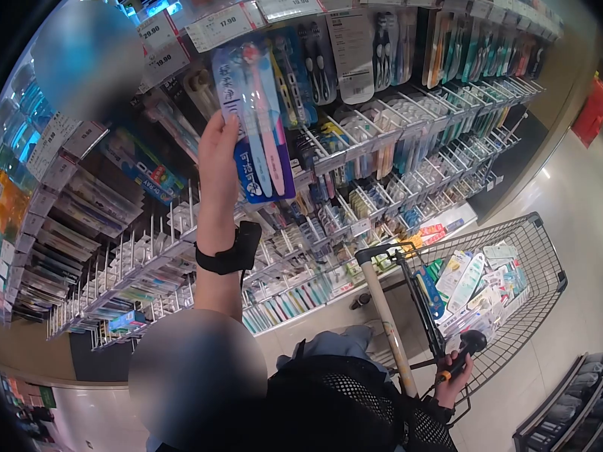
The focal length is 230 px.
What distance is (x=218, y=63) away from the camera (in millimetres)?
195

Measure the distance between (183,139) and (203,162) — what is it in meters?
0.133

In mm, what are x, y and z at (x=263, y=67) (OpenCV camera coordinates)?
(-42, -166, 198)

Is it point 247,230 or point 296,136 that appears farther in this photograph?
point 296,136

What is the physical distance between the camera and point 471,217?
1.276 m

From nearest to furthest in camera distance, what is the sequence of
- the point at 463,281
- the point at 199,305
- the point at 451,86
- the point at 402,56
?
the point at 199,305 < the point at 402,56 < the point at 451,86 < the point at 463,281

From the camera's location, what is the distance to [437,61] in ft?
1.124

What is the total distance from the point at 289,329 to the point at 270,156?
1.341m

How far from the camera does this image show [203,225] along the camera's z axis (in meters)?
0.267

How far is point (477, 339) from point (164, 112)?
72.3cm

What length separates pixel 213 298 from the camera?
0.308m

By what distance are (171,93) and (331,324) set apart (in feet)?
4.477

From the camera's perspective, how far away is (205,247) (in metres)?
0.277

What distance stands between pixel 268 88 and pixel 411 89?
0.481 meters

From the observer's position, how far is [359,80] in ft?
1.238

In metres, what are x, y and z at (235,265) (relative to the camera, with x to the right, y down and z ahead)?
(-0.091, 0.053, 0.308)

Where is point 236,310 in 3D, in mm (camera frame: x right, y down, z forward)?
(-106, 135, 346)

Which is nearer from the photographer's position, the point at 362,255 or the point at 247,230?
the point at 247,230

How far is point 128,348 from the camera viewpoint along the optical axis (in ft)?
2.865

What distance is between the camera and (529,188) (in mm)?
1390

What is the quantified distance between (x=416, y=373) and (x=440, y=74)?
1.543 metres

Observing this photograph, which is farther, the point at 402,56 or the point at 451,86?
the point at 451,86

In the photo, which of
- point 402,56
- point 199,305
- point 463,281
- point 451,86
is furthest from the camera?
point 463,281
